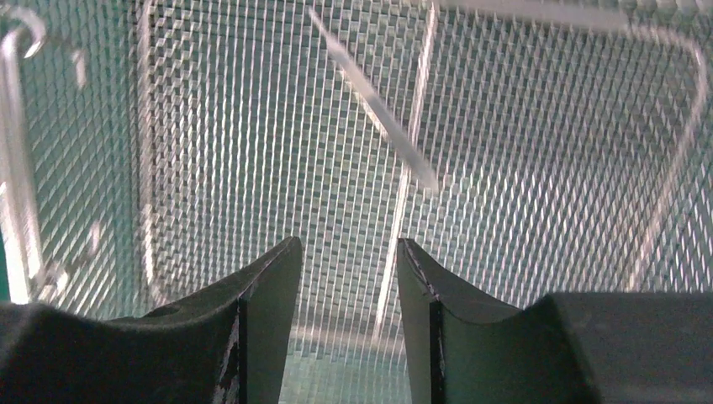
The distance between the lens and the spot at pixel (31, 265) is 7 in.
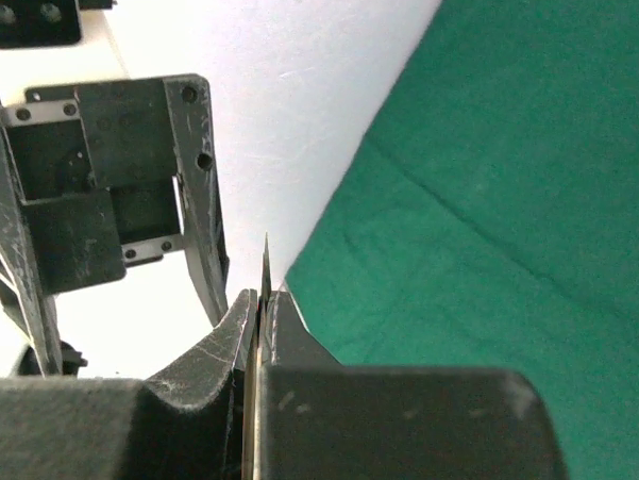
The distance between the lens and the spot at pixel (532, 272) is 18 in.
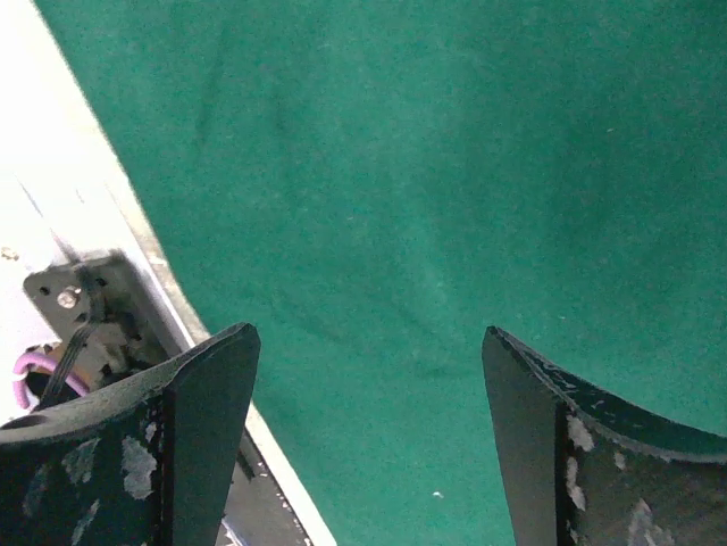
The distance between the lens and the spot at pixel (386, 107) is 8 in.
